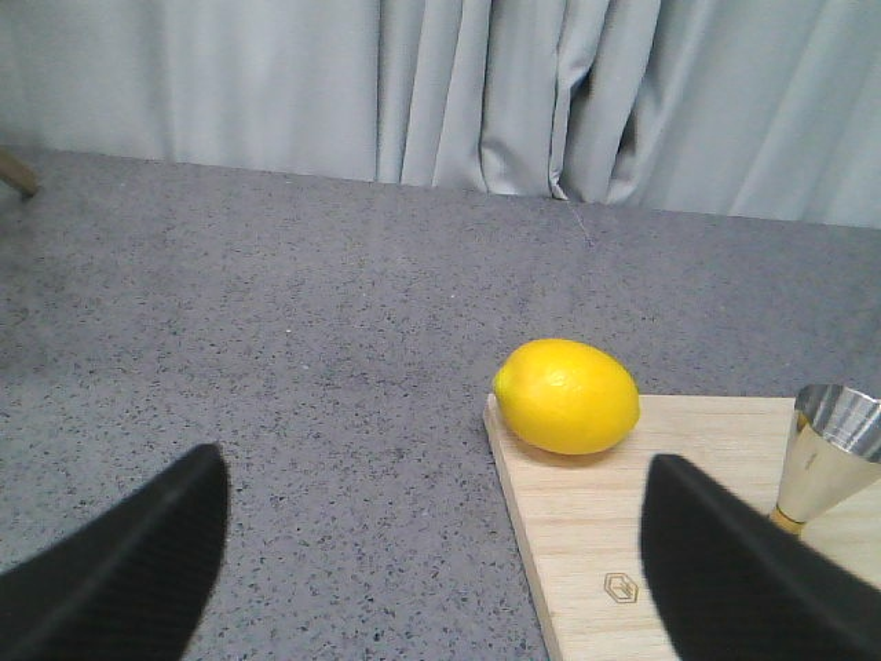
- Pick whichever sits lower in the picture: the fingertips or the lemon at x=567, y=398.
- The fingertips
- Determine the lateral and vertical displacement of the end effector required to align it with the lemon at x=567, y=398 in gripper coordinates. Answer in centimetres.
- 7 cm to the right, 10 cm down
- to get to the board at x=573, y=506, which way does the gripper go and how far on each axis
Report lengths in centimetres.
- 8 cm to the right, 16 cm down, 21 cm forward
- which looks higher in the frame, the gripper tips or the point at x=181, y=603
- The gripper tips
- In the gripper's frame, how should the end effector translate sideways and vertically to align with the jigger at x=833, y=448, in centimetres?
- 16 cm to the right, 8 cm down
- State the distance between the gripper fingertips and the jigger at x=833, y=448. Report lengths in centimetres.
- Roughly 22 cm
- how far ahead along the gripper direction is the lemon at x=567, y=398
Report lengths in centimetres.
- Roughly 22 cm
